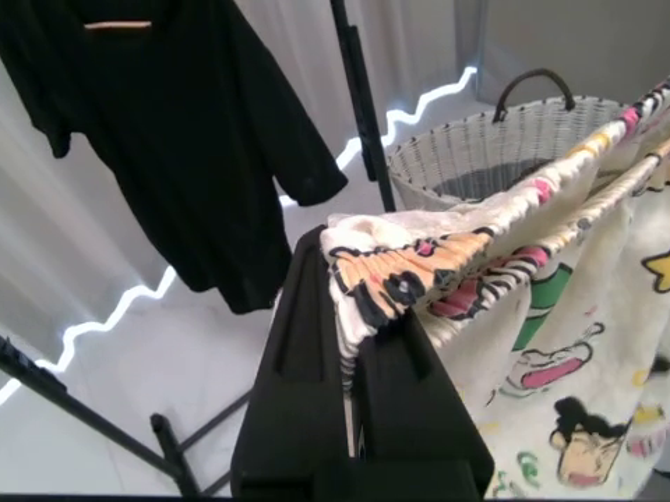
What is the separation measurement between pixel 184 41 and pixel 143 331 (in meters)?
0.973

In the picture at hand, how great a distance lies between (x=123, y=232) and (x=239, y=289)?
0.411 m

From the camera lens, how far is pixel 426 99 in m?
1.476

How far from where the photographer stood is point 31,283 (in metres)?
0.986

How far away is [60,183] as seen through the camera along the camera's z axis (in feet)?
3.042

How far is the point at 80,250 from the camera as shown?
1.021 m

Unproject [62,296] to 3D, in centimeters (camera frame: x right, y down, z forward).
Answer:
(-66.1, 11.1, 104.6)

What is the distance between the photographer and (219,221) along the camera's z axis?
685mm

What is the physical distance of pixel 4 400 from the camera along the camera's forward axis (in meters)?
1.028

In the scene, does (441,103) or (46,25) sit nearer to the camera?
(46,25)

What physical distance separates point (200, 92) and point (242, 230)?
223 mm

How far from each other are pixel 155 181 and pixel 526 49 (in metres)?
1.437

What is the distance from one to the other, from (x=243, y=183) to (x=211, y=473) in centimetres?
73.3

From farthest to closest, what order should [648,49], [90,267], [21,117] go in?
1. [648,49]
2. [90,267]
3. [21,117]

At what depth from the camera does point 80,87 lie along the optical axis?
1.832ft

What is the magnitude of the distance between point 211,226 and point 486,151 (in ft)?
2.128

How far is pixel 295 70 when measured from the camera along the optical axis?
113.3cm

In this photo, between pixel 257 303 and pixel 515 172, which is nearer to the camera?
pixel 257 303

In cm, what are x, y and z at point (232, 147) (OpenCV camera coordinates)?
(-13.7, -13.7, 59.5)

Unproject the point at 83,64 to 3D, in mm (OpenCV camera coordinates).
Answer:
(-308, -228, 531)

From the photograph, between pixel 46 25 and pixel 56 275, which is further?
pixel 56 275

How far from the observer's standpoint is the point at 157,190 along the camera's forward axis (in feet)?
2.225

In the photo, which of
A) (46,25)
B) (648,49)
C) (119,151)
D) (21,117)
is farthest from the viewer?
(648,49)
